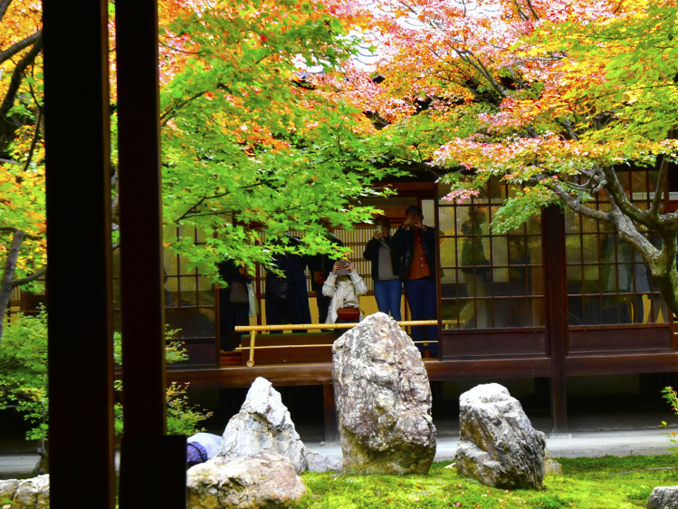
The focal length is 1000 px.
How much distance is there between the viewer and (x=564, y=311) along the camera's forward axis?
9.50 metres

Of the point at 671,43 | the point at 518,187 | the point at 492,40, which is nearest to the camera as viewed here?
the point at 671,43

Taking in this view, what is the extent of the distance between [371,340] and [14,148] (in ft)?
9.20

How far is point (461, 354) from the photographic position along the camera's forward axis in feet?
32.0

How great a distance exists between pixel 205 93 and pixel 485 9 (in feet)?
8.81

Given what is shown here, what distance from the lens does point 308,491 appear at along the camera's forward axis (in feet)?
22.9

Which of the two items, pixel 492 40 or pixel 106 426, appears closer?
pixel 106 426

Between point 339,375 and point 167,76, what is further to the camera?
point 339,375

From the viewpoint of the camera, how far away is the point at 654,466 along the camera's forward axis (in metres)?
7.55

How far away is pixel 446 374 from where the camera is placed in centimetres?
962

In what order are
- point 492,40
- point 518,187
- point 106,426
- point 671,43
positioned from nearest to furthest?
point 106,426
point 671,43
point 492,40
point 518,187

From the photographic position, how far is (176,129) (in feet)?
21.1

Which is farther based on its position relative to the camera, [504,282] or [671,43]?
[504,282]

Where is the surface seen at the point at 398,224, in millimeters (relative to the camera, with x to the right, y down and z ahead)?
(681, -336, 11104)

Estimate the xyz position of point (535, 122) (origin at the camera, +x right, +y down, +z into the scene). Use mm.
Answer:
(1503, -1010, 7513)

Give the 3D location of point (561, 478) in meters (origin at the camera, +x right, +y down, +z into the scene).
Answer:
(1.66, 1.68, 7.27)

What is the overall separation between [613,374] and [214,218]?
4783mm

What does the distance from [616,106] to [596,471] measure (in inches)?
111

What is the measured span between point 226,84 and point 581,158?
8.75 feet

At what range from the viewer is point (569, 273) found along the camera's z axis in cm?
998

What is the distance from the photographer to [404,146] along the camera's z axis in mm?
8857

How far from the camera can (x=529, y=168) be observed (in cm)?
758

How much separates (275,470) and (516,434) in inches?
66.6
